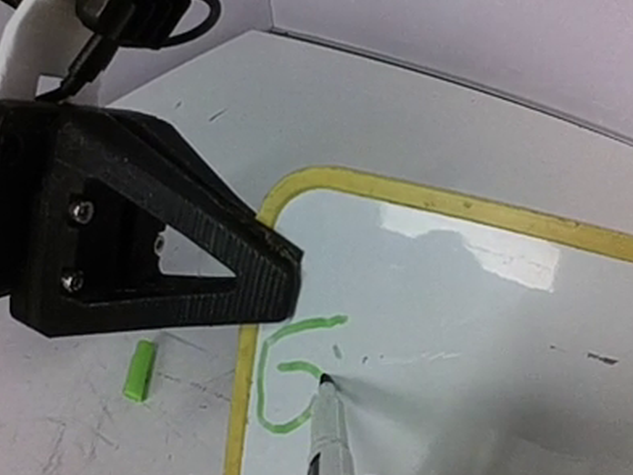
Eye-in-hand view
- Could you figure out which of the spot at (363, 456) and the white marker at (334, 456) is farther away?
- the spot at (363, 456)
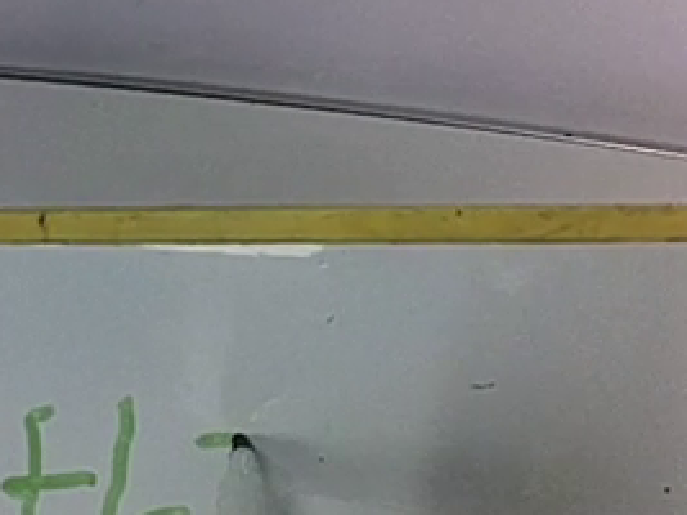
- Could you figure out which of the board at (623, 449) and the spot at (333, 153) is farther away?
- the spot at (333, 153)
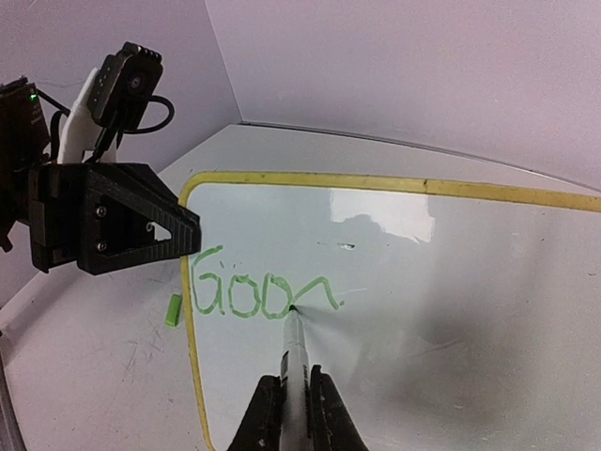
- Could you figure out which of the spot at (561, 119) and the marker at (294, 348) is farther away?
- the spot at (561, 119)
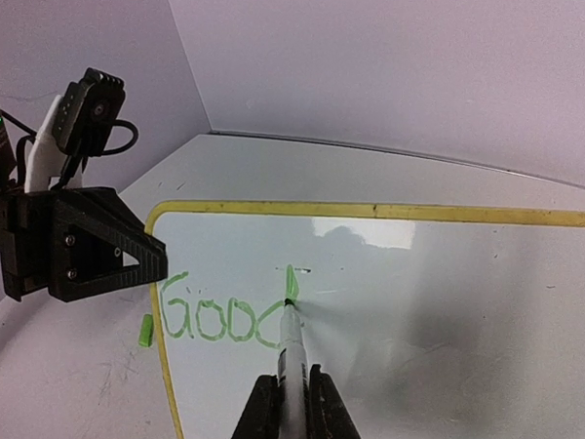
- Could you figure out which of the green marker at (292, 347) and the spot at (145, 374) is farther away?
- the spot at (145, 374)
